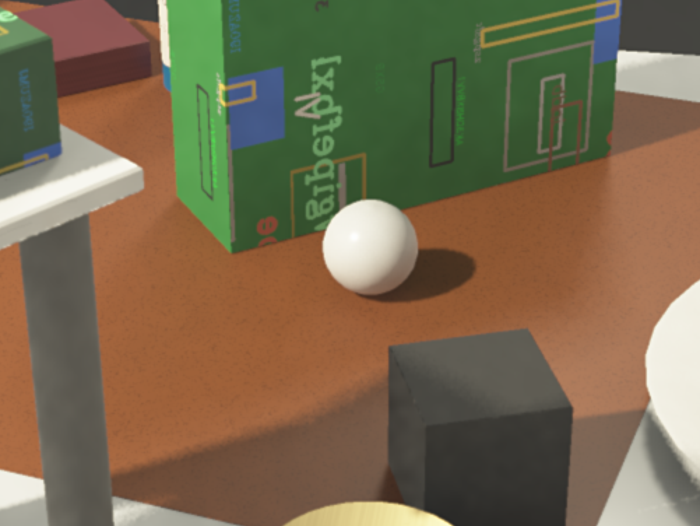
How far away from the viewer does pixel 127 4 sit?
2.934 meters

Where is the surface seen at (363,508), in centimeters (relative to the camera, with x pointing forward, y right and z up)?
(70.6, 0.5, -8.8)

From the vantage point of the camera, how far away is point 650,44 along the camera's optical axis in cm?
280.1

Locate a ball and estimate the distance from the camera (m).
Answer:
[370,246], 0.873 m

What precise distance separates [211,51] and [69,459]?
35.0 centimetres

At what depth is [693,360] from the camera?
0.827 meters

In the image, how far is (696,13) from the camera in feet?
9.497

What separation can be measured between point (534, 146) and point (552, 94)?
28mm

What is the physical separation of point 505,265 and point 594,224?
60 mm

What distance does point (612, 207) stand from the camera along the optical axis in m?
0.970

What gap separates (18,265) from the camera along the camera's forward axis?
924 mm

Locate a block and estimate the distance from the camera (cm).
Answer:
(479, 432), 72.0 cm

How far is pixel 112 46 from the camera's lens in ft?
3.556

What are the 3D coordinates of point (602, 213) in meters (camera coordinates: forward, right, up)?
(0.965, 0.124, 0.024)

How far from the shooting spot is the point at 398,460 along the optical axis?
766 millimetres
